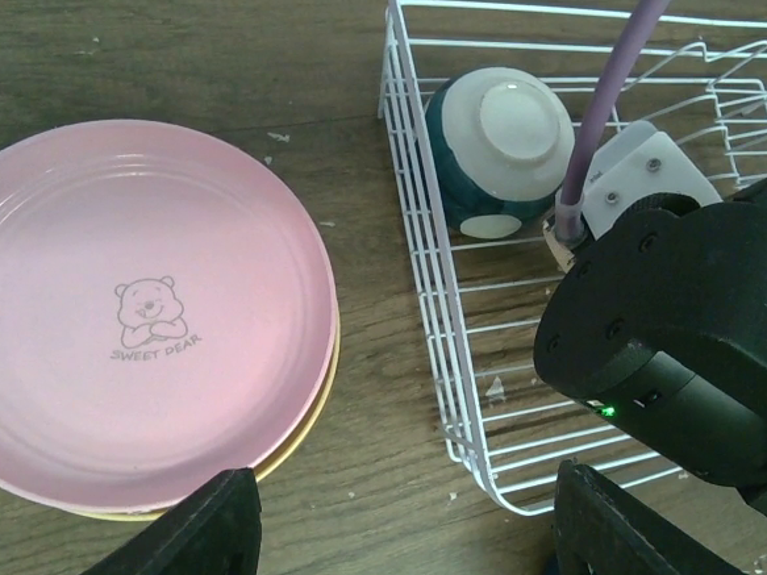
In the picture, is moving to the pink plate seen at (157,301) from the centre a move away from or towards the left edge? towards
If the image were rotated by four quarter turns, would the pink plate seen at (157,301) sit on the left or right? left
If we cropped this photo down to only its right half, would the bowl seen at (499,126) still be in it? yes
